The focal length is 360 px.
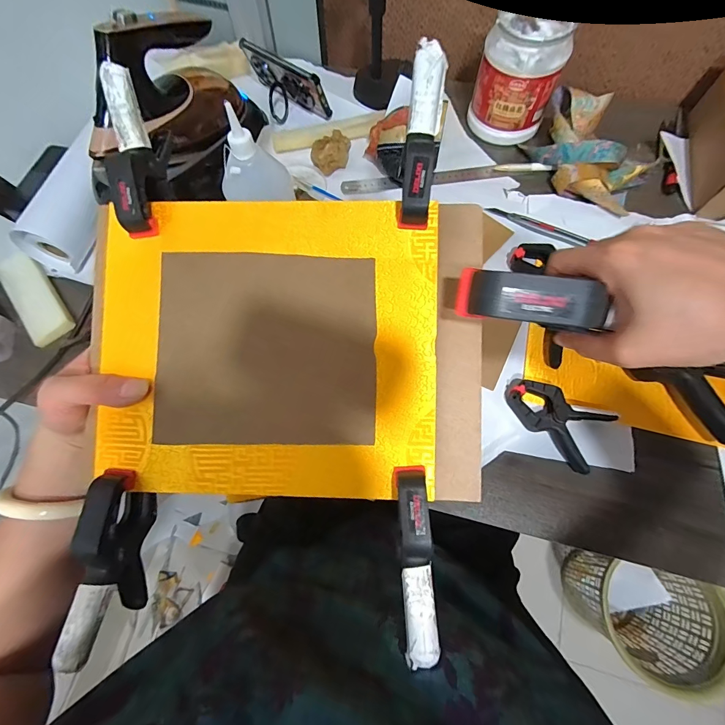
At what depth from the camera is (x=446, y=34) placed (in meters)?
0.623

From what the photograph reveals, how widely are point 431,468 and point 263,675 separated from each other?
0.145m

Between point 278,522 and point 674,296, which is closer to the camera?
point 674,296

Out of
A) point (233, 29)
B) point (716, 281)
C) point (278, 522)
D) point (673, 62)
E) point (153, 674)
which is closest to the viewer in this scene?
point (716, 281)

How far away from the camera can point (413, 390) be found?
0.246 meters

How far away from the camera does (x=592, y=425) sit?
1.335 feet

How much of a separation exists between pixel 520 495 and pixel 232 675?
0.309m

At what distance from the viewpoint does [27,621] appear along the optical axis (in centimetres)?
27.7

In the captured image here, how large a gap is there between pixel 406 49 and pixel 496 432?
69.9cm

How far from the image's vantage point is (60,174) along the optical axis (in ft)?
1.578

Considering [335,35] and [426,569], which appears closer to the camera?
[426,569]

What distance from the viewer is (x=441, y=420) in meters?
0.249

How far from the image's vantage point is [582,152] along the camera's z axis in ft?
1.644

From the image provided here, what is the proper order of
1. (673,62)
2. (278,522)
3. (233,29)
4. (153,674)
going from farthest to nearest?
(233,29), (673,62), (278,522), (153,674)

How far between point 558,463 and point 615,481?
5.7cm

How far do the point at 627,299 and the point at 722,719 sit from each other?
1.300m

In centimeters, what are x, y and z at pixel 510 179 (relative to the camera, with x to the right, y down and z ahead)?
(22.6, -28.0, 54.4)

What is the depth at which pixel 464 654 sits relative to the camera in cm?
20.9

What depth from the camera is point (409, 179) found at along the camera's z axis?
0.232 meters

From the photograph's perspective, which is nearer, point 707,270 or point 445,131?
point 707,270

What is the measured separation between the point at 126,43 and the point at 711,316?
1.916 feet

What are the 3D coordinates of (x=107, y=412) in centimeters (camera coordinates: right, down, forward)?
(-17.7, 3.5, 24.7)

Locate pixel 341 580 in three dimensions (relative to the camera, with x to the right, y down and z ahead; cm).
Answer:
(-1.7, 17.4, 28.5)
